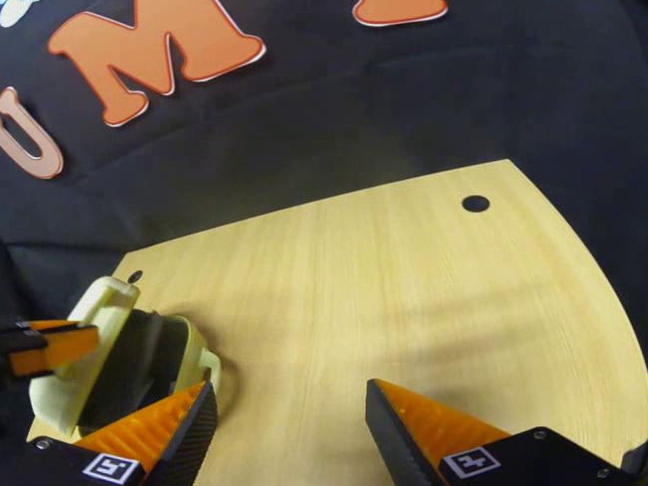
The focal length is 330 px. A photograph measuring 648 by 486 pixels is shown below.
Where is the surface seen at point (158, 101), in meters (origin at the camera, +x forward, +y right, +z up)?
(0.491, -0.298, 0.306)

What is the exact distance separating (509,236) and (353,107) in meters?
0.368

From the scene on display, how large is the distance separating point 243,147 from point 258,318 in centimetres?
37.2

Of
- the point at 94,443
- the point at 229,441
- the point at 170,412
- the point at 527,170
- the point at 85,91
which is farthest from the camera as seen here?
the point at 527,170

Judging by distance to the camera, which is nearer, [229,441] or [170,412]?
[170,412]

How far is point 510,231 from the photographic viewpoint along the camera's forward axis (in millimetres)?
485

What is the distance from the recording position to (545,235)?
451 millimetres

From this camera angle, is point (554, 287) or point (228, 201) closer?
point (554, 287)

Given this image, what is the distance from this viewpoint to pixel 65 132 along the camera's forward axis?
505 millimetres

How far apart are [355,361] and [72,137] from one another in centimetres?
76.2

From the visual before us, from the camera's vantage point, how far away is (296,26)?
15.74 inches

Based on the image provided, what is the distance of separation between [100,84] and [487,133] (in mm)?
769

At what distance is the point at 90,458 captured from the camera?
0.056 m

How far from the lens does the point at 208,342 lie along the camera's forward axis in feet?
1.680

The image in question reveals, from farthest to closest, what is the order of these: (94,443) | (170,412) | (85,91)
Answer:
(85,91), (170,412), (94,443)

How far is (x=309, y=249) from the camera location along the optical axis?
62.2cm

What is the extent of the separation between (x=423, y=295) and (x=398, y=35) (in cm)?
47.0

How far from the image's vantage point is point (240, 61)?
0.444 meters

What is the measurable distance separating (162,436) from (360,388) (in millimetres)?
328

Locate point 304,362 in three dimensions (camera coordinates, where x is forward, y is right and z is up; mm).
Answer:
(427, -24, -191)

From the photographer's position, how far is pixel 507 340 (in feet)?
1.145

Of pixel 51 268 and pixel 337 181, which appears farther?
pixel 51 268

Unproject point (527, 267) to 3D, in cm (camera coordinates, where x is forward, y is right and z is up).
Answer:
(41.9, 31.3, -3.9)
